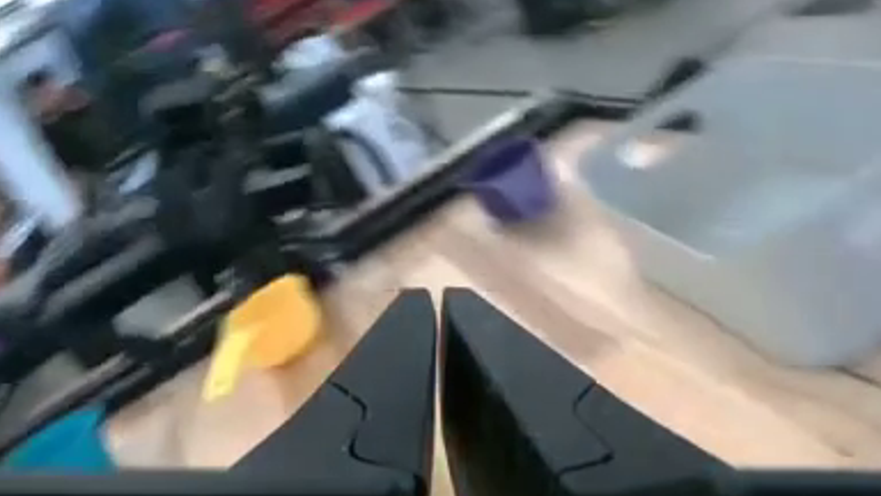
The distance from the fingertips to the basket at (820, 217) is 25.5 cm.
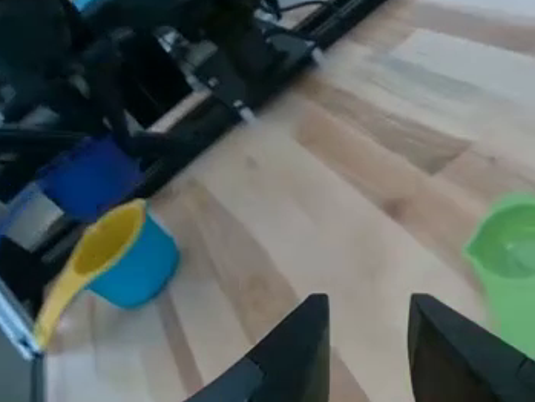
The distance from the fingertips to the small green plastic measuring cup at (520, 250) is 19.1 cm.
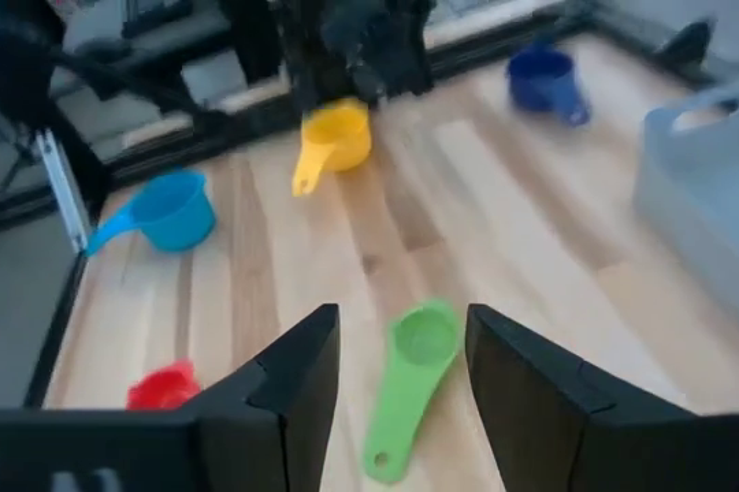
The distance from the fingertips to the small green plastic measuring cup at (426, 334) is 24.4 cm.
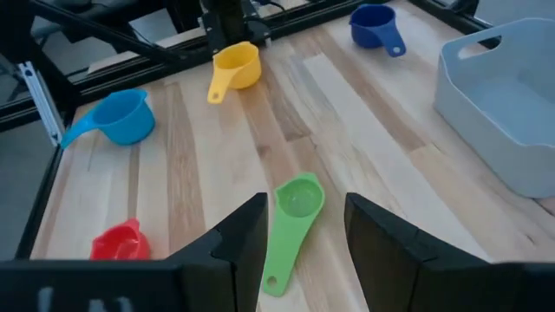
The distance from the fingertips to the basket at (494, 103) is 39.1 cm.
